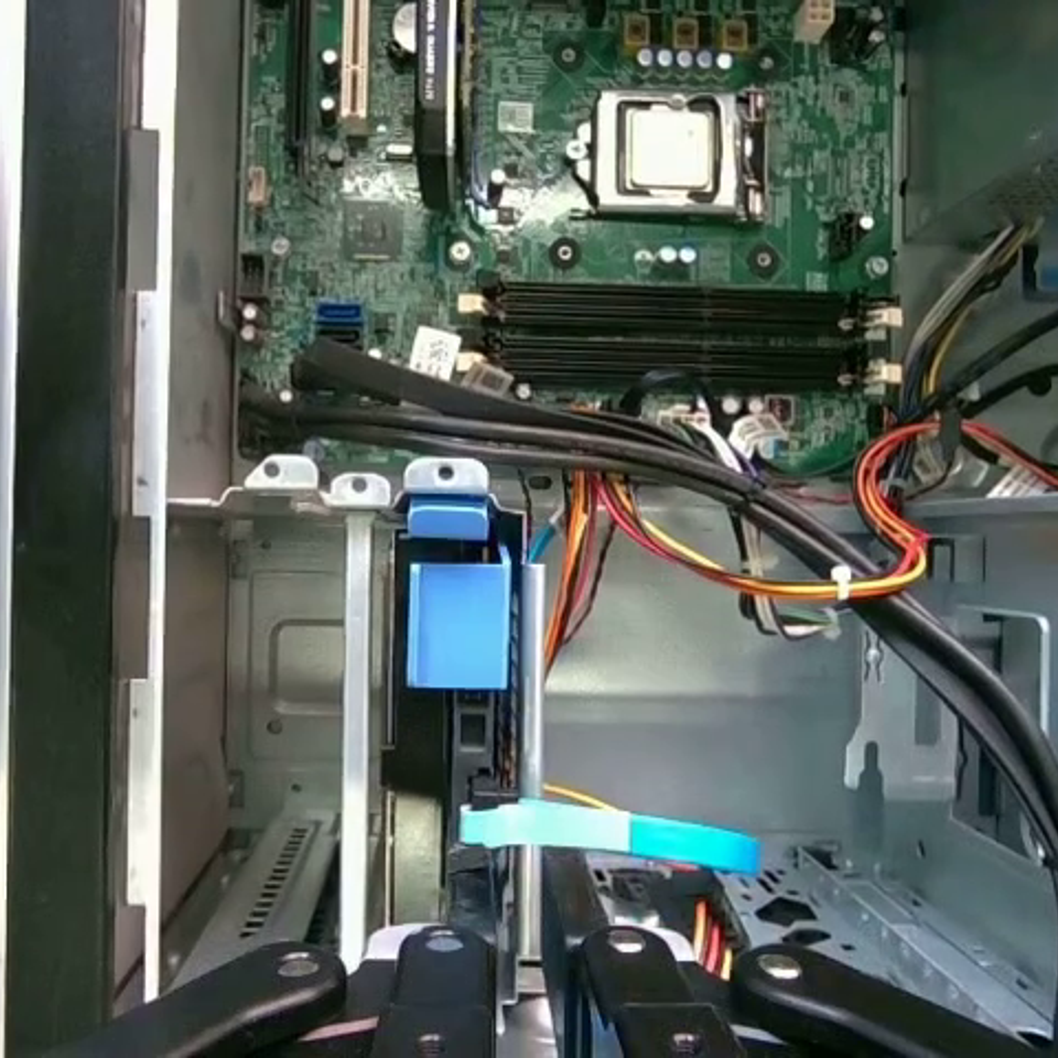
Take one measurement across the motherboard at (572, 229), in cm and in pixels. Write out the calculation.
True span ≈ 24.6 cm
Edge pixels: (242, 219), (894, 239)
Span in the image = √((894 − 242)² + (239 − 219)²) = 652 px
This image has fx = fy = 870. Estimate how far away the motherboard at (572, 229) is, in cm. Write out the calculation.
Depth = focal length × true span / span in the image = 870 × 24.6 / 652 = 32.8 cm
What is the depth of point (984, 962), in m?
0.26
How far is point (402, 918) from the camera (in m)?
0.19
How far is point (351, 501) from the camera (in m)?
0.18
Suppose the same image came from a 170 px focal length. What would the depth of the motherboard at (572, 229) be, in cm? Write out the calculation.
Depth = focal length × true span / span in the image = 170 × 24.6 / 652 = 6.4 cm
